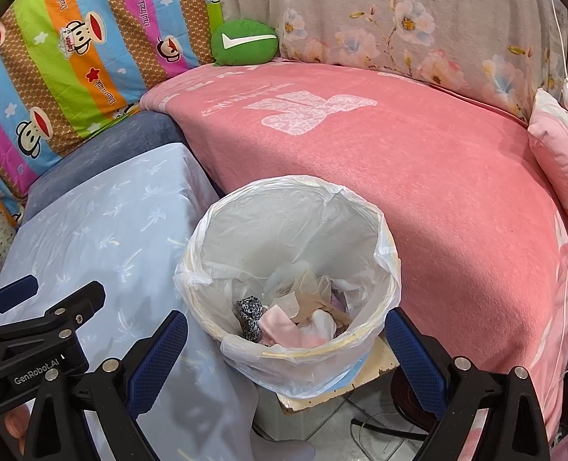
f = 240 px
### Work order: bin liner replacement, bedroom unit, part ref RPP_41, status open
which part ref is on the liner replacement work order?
The part ref is RPP_41.

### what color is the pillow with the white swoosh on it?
The pillow with the white swoosh is green.

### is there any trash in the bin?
Yes, there's some trash at the bottom of the bin.

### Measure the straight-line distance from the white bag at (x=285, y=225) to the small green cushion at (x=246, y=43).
109.6 cm.

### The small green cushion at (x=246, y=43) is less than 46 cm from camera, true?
Nope.

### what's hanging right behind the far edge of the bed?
a floral curtain

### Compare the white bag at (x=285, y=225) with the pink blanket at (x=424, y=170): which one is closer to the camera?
The pink blanket.

